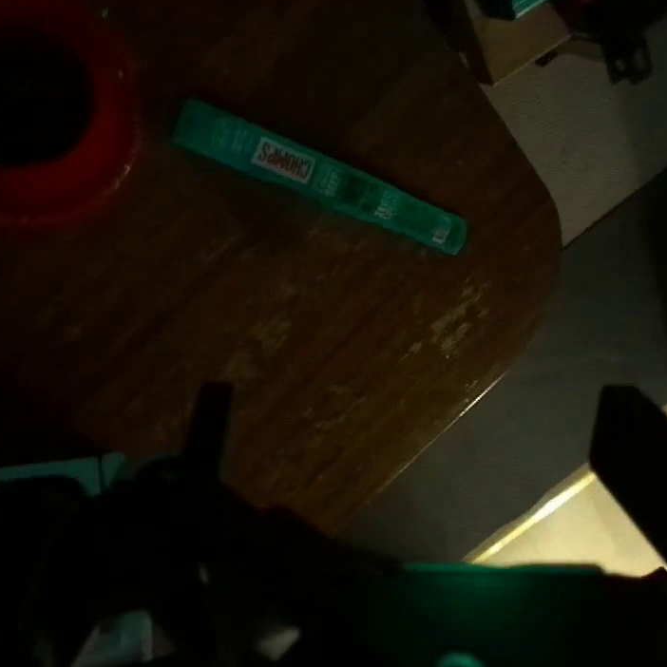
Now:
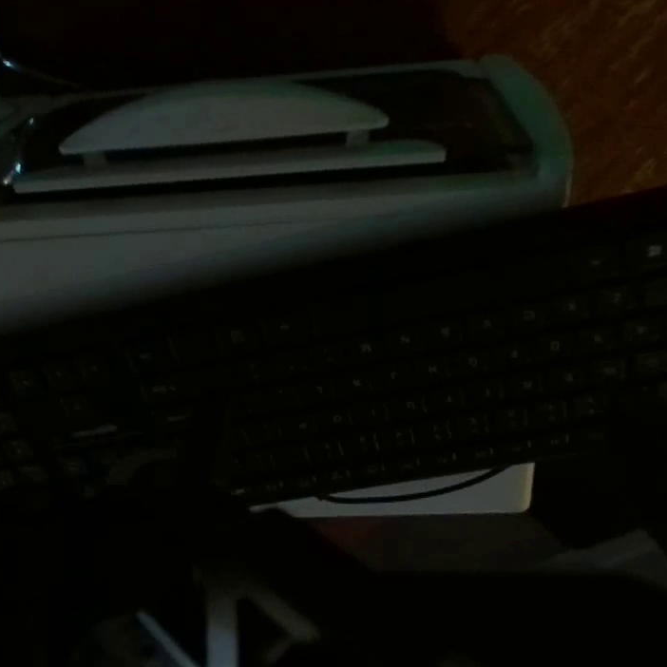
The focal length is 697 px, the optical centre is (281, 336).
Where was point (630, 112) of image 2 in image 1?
[228, 471]
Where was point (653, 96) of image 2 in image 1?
[242, 460]
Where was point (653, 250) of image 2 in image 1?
out of view
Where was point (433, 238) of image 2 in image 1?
out of view
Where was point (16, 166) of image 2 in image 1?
out of view
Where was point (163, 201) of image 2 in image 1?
out of view
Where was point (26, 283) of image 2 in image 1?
out of view
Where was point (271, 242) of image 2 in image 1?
out of view
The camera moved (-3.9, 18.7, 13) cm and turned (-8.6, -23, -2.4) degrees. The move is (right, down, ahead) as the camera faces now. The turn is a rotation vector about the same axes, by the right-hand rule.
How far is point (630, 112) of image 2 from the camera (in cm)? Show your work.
Same point in image 1: (228, 471)
Lens distortion: small
With the camera's turn undone = (228, 471) rotated by (8.6, 23, 2.4) degrees = (511, 371)
Shift in y = 371 - 112 = 259 px
Pixels from centre = 371 - 336 = 35 px
Depth = (focal length * move down - pixels from centre * move ahead) / shift = (697 * 18.7 - 35 * 13) / 259 = (13033.9 - 455) / 259 = 12578.9 / 259 = 48.6 cm
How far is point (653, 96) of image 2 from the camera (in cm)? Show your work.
Same point in image 1: (242, 460)
Lens distortion: small
With the camera's turn undone = (242, 460) rotated by (8.6, 23, 2.4) degrees = (527, 361)
Shift in y = 361 - 96 = 265 px
Pixels from centre = 361 - 336 = 25 px
Depth = (focal length * move down - pixels from centre * move ahead) / shift = (697 * 18.7 - 25 * 13) / 265 = (13033.9 - 325) / 265 = 12708.9 / 265 = 48.0 cm
